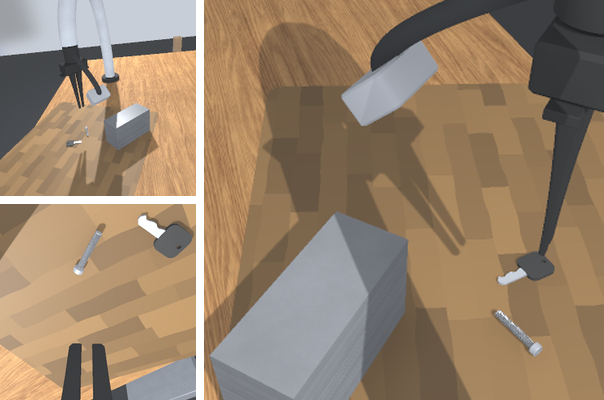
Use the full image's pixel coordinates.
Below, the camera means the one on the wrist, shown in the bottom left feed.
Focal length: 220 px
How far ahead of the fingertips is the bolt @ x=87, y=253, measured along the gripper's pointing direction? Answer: 9.3 cm.
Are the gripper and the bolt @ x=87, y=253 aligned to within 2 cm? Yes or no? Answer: Yes.
